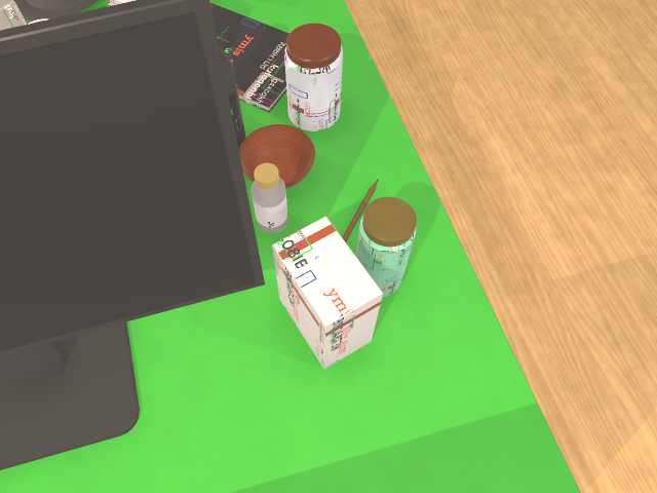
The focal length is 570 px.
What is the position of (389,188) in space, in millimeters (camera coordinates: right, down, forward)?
(85, -81, 801)

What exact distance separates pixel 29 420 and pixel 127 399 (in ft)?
0.375

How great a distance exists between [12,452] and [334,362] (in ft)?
1.238

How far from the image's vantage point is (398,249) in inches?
23.97

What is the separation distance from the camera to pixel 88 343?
674mm

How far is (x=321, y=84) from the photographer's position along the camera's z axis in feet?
2.494

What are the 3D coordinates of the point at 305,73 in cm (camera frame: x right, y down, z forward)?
(-3.1, -22.7, 74.2)

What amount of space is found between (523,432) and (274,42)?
2.222 feet

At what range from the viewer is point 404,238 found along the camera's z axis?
59.6 centimetres

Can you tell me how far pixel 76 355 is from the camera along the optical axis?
66.6 centimetres

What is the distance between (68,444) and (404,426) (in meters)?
0.379

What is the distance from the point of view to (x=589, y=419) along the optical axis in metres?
1.466

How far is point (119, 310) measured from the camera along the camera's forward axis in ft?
1.788

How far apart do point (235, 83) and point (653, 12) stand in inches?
80.94

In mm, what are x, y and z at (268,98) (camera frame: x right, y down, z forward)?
(-92, -228, 864)

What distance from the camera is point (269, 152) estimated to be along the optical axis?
82.0cm

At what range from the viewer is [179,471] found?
61.6cm
